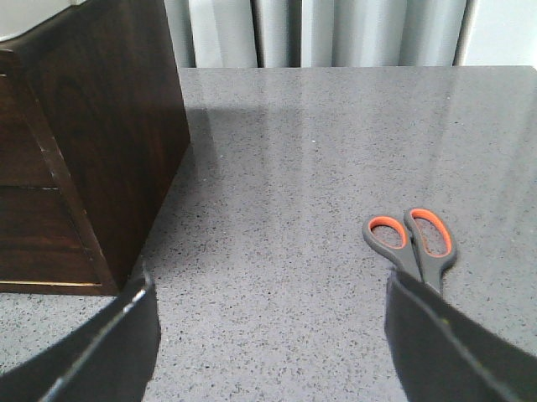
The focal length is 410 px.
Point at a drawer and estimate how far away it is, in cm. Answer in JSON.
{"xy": [42, 250], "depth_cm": 31.2}
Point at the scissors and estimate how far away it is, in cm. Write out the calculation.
Position in the image: (413, 257)
Edges: (374, 216), (453, 263)
Size in pixels = √((453 - 374)² + (263 - 216)²) = 92 px
True size ≈ 7.8 cm
Distance from the camera = focal length · true size / size in pixels = 410 · 7.8 / 92 = 34.8 cm
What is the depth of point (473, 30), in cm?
64.9
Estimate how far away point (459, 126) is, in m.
0.529
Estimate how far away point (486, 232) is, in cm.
38.1
